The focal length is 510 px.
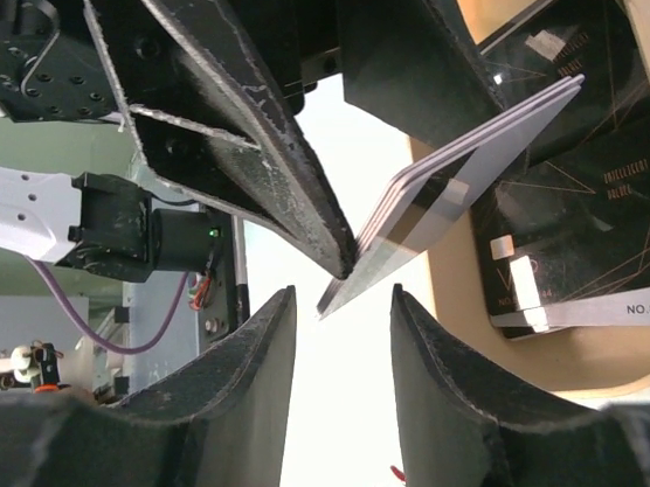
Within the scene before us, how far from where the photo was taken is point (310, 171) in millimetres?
110

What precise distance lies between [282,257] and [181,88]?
0.924 ft

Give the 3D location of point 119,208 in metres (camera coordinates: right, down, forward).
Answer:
(-0.182, -0.031, 0.456)

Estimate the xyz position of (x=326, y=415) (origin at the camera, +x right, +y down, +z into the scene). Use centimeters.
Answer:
(0.2, 11.6, 34.3)

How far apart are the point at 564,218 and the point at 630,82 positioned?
0.163 feet

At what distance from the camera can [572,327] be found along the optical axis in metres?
0.18

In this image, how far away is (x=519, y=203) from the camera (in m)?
0.19

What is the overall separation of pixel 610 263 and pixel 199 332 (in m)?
0.47

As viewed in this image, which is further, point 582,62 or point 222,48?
point 582,62

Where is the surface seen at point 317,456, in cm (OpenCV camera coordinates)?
(-0.5, 14.8, 35.1)

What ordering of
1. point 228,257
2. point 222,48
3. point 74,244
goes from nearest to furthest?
1. point 222,48
2. point 74,244
3. point 228,257

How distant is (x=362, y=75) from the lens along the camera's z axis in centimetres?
17.1

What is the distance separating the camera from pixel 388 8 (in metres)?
0.15

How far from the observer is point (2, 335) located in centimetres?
195.6

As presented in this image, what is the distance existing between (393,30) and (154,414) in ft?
0.42

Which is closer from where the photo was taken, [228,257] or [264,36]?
[264,36]

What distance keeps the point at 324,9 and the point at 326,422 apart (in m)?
0.26

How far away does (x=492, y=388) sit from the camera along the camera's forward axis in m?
0.08

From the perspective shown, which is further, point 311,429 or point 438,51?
point 311,429

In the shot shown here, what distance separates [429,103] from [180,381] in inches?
4.28

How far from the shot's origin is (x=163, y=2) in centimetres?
10.8

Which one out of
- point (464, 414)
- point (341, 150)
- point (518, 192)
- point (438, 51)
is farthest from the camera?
point (341, 150)

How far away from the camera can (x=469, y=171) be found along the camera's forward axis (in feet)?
0.33
